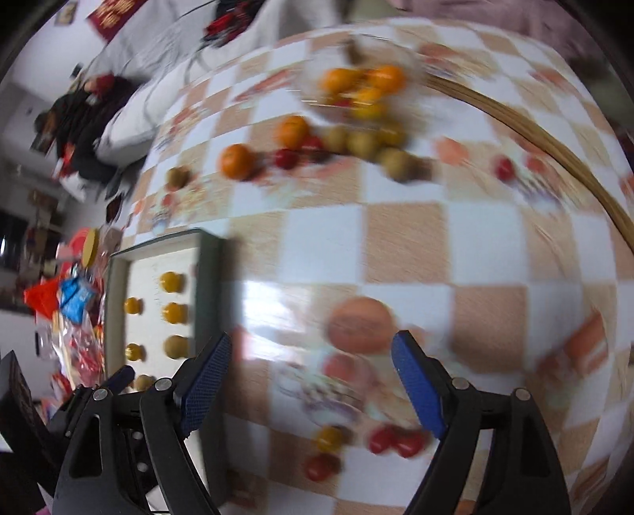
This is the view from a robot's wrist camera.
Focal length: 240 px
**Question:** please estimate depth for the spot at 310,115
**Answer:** About 22.5 cm

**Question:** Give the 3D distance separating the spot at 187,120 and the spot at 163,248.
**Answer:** About 25.4 cm

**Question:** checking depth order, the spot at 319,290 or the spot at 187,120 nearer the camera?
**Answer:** The spot at 319,290

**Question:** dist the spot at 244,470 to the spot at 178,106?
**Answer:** About 59.3 cm

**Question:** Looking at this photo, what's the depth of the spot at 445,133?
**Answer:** About 16.9 cm

